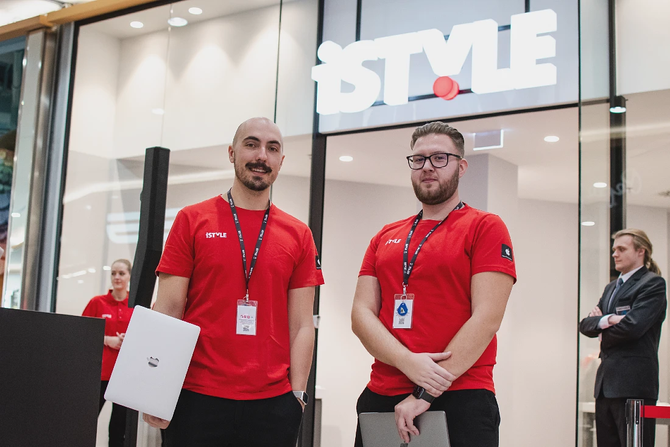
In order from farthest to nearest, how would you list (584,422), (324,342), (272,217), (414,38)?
(324,342), (414,38), (584,422), (272,217)

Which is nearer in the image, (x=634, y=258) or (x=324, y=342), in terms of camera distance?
(x=634, y=258)

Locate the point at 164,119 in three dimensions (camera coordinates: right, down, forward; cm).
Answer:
(-145, -88, 594)

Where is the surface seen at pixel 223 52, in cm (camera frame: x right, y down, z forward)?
(-93, -143, 590)

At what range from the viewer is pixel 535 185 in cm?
838

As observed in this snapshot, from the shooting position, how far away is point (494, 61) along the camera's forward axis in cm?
501

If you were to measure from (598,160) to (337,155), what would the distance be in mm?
3237

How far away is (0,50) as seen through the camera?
22.1 feet

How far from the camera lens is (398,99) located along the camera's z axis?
535 cm

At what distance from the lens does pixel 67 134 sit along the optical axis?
665 cm

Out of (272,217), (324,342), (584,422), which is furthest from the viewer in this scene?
(324,342)

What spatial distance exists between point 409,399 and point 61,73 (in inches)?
231

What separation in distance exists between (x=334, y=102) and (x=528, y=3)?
1611 mm

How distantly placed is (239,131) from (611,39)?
301cm

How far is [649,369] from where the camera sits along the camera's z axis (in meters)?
4.00

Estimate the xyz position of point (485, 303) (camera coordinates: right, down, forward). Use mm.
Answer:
(444, 238, 2074)

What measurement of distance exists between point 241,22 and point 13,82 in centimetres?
241

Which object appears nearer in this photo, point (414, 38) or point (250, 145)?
point (250, 145)

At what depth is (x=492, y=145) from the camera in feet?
20.4

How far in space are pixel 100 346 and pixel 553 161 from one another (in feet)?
21.0

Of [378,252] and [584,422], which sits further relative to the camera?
[584,422]

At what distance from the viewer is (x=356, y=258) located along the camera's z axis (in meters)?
8.15

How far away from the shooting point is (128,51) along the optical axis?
252 inches
